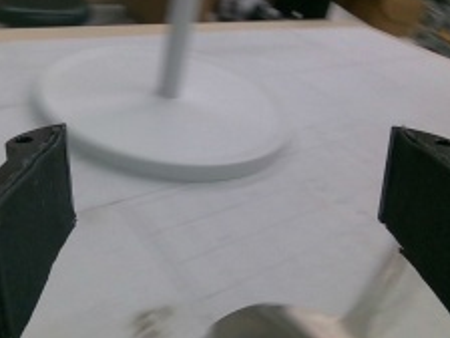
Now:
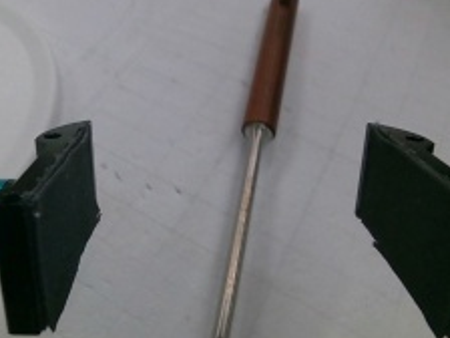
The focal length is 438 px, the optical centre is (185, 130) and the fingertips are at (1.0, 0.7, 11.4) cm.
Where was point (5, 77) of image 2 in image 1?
[258, 115]
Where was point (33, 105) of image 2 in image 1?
[273, 134]
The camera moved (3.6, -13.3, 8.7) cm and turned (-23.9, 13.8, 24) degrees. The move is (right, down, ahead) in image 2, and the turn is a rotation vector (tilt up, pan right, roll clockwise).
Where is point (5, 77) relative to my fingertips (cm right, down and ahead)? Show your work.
Match in image 1: (258, 115)
Lens distortion: small
Without the rotation = (258, 115) rotated by (23.9, -13.8, -24) degrees = (100, -86)
Parallax in y = -86 - 77 = -163 px
Pixels from centre = -86 - 130 = -216 px
Depth = (focal length * move down - pixels from centre * move ahead) / parallax = (438 * (-13.3) - (-216) * 8.7) / (-163) = (-5825.4 - (-1879.2)) / (-163) = -3946.2 / (-163) = 24.2 cm
Right of the camera = (x - centre x) * depth / focal length = (5 - 185) * 24.2 / 438 = -9.9 cm
Down from the camera = (y - centre y) * depth / focal length = (77 - 130) * 24.2 / 438 = -2.9 cm
Offset = (right, down, depth) - fingertips = (-9.9, -2.9, 24.2) - (1.0, 0.7, 11.4) = (-10.9, -3.6, 12.8) cm
Between the fingers? no
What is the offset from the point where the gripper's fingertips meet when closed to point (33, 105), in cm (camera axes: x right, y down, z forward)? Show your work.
Match in image 1: (273, 134)
Lens distortion: small
Without the rotation = (273, 134) rotated by (23.9, -13.8, -24) degrees = (124, -71)
Parallax in y = -71 - 105 = -176 px
Pixels from centre = -71 - 130 = -201 px
Depth = (focal length * move down - pixels from centre * move ahead) / parallax = (438 * (-13.3) - (-201) * 8.7) / (-176) = (-5825.4 - (-1748.7)) / (-176) = -4076.7 / (-176) = 23.2 cm
Right of the camera = (x - centre x) * depth / focal length = (33 - 185) * 23.2 / 438 = -8.1 cm
Down from the camera = (y - centre y) * depth / focal length = (105 - 130) * 23.2 / 438 = -1.3 cm
Offset = (right, down, depth) - fingertips = (-8.1, -1.3, 23.2) - (1.0, 0.7, 11.4) = (-9.1, -2.0, 11.8) cm
Between the fingers? no
